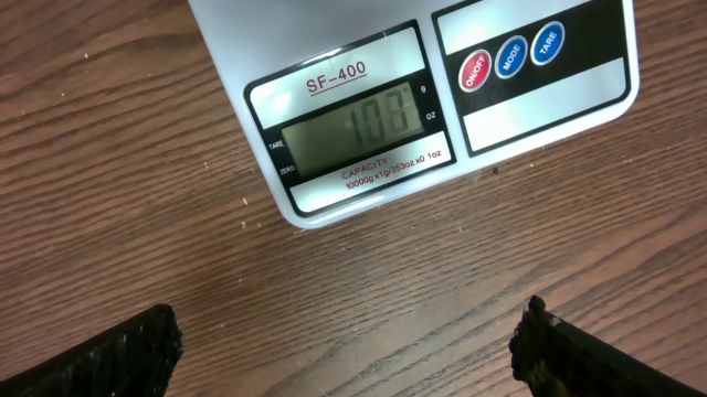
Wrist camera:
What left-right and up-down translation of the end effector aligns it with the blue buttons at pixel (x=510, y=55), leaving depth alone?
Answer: Right 5.9 centimeters and up 6.2 centimeters
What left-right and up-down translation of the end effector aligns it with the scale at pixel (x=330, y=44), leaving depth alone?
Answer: Left 0.8 centimeters and up 6.6 centimeters
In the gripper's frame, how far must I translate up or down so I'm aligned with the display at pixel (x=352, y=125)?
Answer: Up 3.7 centimeters
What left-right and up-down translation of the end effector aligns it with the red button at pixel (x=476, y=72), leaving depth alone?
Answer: Right 4.6 centimeters and up 5.6 centimeters
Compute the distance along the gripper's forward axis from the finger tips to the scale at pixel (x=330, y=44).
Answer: 7.0 centimeters
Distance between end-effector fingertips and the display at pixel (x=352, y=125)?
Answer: 7.5 centimeters
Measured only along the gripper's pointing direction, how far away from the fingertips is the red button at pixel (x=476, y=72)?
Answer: 7.2 centimeters
